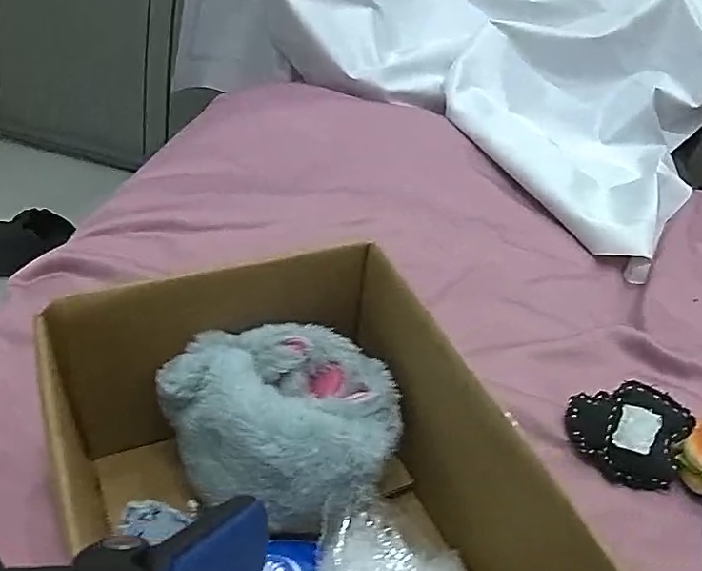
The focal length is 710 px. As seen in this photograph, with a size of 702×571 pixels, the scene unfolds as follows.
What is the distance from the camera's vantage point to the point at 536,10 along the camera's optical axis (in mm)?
728

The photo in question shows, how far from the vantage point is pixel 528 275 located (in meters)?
0.466

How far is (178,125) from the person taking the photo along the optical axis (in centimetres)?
132.7

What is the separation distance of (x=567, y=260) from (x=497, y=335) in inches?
4.34

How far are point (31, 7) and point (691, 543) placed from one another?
4.860 ft

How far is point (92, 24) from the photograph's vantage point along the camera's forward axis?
1.269 metres

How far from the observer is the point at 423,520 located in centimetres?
30.9

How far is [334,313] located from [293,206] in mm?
190

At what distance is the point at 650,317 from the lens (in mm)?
433

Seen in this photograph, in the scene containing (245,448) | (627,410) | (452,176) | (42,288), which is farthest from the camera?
(452,176)

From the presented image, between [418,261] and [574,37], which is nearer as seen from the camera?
[418,261]

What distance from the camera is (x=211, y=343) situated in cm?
29.7

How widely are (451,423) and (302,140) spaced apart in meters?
0.354

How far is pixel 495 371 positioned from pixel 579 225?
0.175m

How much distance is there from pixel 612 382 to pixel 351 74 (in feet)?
1.284

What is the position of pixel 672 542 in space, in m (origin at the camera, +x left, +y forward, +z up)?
(-0.151, 0.299, -0.124)

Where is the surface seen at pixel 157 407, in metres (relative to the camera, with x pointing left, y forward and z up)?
(0.090, 0.316, -0.054)

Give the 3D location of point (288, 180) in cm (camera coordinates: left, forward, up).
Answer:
(4.8, 52.6, 7.8)

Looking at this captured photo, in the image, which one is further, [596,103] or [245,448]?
[596,103]

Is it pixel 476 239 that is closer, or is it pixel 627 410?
pixel 627 410

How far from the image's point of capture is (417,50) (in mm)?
675

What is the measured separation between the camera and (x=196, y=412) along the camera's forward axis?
11.03 inches

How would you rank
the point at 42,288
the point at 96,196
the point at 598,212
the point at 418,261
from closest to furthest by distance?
the point at 42,288 → the point at 418,261 → the point at 598,212 → the point at 96,196
